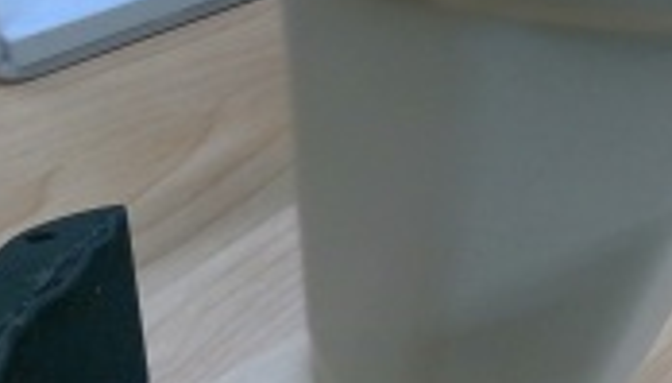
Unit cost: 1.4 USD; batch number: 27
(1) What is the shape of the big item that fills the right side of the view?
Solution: Rounded, narrowing towards the bottom
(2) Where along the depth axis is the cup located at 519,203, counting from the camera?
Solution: Approx. 11.1 centimetres
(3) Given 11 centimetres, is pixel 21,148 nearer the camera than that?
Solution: No
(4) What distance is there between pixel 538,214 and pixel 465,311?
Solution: Approx. 2.4 centimetres
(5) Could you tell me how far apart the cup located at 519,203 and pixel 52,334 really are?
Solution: Approx. 6.0 centimetres
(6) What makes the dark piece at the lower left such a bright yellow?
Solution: It isn't yellow; it's black or very dark.
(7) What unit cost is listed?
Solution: 1.4 USD
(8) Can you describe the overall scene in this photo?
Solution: A large, pale greyish container, blurry and close to the camera, stands on a light surface with a wood grain. A dark piece, probably part of the gripper, pokes in at the lower left, and the corner of a grey-edged object with a pale bluish face shows at the upper left.
